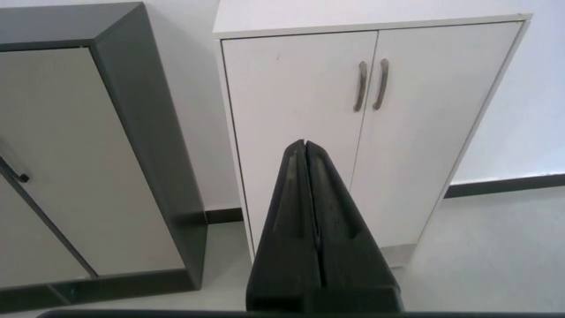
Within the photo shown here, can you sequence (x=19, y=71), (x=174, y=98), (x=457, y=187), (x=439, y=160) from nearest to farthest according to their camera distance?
1. (x=19, y=71)
2. (x=439, y=160)
3. (x=174, y=98)
4. (x=457, y=187)

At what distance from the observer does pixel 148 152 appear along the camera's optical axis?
0.626 metres

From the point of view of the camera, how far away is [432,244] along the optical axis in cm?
105.7

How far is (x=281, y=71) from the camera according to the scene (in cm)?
49.8

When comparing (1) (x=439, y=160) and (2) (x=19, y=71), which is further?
(1) (x=439, y=160)

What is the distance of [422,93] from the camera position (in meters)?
0.560

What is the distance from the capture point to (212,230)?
1.131 m

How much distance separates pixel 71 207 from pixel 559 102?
5.043 feet

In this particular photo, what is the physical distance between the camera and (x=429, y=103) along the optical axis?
1.894ft

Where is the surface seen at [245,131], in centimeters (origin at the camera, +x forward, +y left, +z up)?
(56.9, 7.3, 6.3)

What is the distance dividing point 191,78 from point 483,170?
1208 mm

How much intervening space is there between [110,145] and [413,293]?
97.7cm

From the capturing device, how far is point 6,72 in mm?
450

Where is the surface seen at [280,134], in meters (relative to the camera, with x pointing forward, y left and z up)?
(0.583, 0.005, 0.058)

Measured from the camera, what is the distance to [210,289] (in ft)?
3.143

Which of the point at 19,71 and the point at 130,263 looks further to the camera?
the point at 130,263

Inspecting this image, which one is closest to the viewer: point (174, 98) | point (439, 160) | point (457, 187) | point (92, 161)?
point (92, 161)

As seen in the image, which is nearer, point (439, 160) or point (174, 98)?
point (439, 160)

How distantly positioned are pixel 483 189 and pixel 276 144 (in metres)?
1.095

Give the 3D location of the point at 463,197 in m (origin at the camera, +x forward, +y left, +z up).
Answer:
(1.197, -0.761, -0.145)

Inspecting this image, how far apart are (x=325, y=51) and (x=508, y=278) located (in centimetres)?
104.1

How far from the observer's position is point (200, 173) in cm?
100.4

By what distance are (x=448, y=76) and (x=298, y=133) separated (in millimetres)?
305
